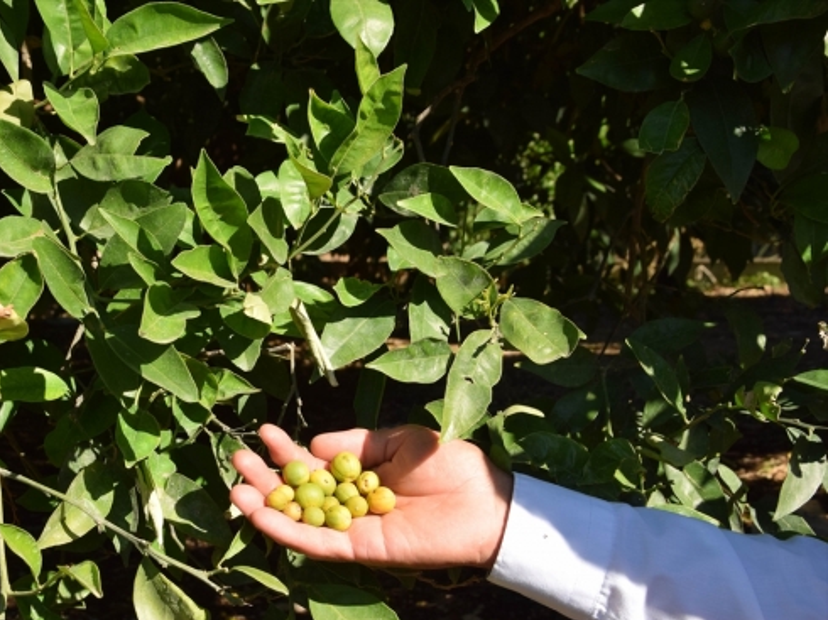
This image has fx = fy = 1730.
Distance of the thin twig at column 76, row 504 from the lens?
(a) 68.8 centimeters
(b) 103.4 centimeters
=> (b) 103.4 centimeters
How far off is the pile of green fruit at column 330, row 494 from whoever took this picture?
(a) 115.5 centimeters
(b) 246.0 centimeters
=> (a) 115.5 centimeters
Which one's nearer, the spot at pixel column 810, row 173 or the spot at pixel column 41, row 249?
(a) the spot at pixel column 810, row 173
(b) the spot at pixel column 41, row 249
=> (b) the spot at pixel column 41, row 249
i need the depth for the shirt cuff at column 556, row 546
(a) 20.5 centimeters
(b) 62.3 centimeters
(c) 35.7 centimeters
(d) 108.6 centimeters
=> (d) 108.6 centimeters
